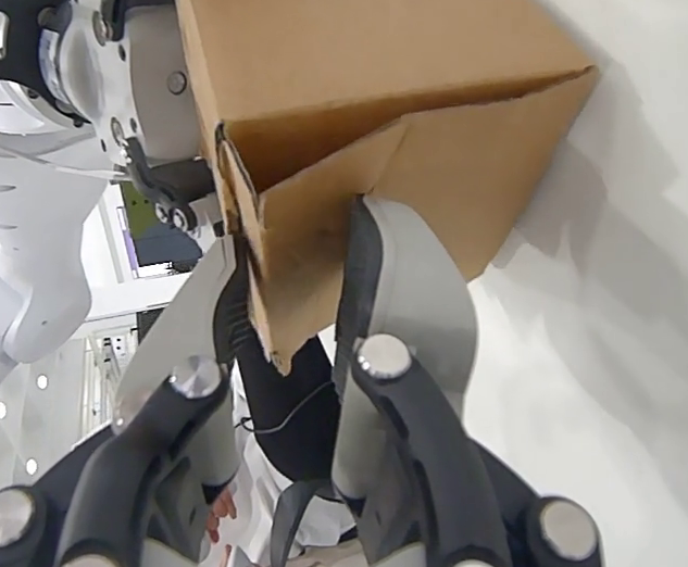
In the comparison between the carton at (373, 35) and point (612, 503), the closer to the camera is the carton at (373, 35).
In the comparison between point (438, 248) and point (157, 139), the closer to the camera is point (438, 248).
In the comparison between point (315, 305) and point (80, 37), the closer to the camera is point (315, 305).
